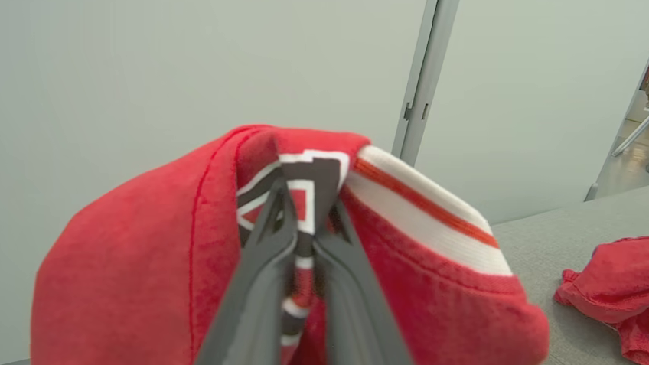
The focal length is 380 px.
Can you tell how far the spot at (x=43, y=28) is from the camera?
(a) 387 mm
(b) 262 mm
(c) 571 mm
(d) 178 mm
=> a
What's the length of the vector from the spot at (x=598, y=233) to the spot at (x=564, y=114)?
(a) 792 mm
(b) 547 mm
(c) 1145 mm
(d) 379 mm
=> b
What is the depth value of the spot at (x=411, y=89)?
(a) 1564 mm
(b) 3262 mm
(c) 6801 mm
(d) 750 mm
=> d
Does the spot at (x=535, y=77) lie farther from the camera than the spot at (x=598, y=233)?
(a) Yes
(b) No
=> a
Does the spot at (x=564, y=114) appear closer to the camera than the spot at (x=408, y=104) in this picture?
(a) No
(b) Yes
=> a
